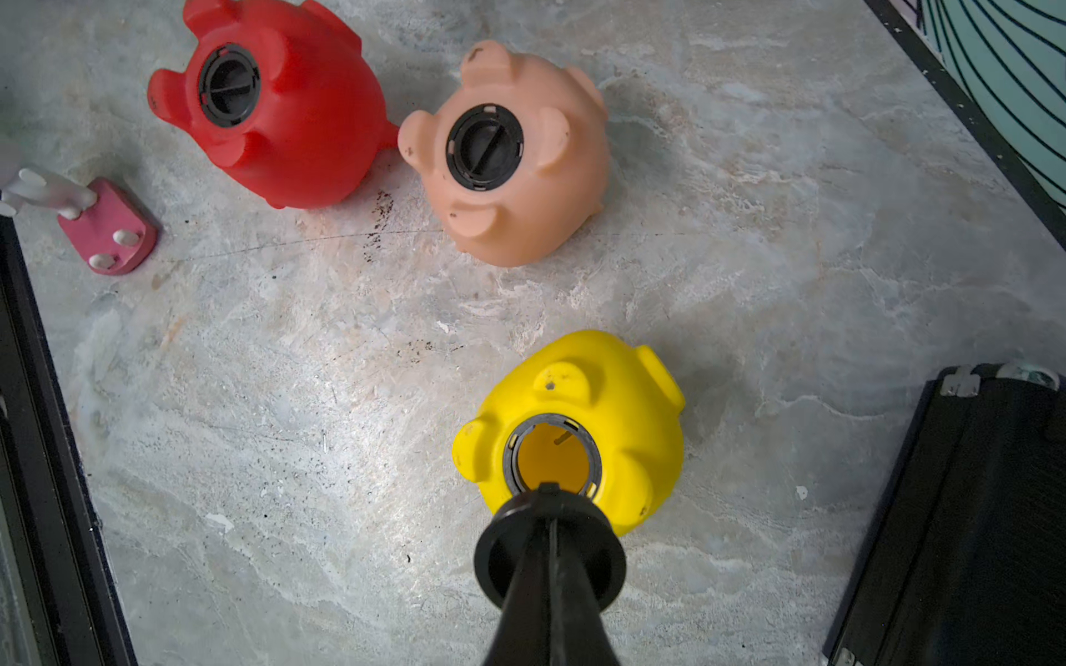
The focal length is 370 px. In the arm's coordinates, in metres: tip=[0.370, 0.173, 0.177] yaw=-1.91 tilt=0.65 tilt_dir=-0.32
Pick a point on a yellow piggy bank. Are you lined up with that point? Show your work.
Yellow piggy bank: at (575, 422)
Where the gripper would land, going straight down: (546, 474)
Offset right in the image ≈ 0.013 m
Offset up in the image ≈ 0.025 m
Image right, in the arm's axes = (cos(yaw), sin(yaw)) = (cos(-1.91), sin(-1.91)) = (-0.333, -0.943)
Image up, in the arm's axes = (-sin(yaw), cos(yaw)) = (0.943, -0.333)
Move = offset right · image right + offset up · image up = 0.013 · (-0.333, -0.943) + 0.025 · (0.943, -0.333) = (0.019, -0.021) m
Target = tip + move = (0.370, 0.173) + (0.019, -0.021) = (0.389, 0.152) m
Length of the move = √(0.019² + (-0.021)²) = 0.028 m
Lined up (within 0.02 m)? 0.028 ≥ 0.02, so no
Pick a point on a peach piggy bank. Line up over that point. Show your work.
Peach piggy bank: at (508, 156)
Where the gripper would land, going straight down: (546, 474)
Offset right in the image ≈ -0.022 m
Offset up in the image ≈ 0.156 m
Image right, in the arm's axes = (cos(yaw), sin(yaw)) = (cos(-1.91), sin(-1.91)) = (-0.333, -0.943)
Image up, in the arm's axes = (-sin(yaw), cos(yaw)) = (0.943, -0.333)
Move = offset right · image right + offset up · image up = -0.022 · (-0.333, -0.943) + 0.156 · (0.943, -0.333) = (0.154, -0.031) m
Target = tip + move = (0.370, 0.173) + (0.154, -0.031) = (0.524, 0.142) m
Length of the move = √(0.154² + (-0.031)²) = 0.157 m
Lined up to begin with (within 0.02 m)? 0.157 ≥ 0.02, so no
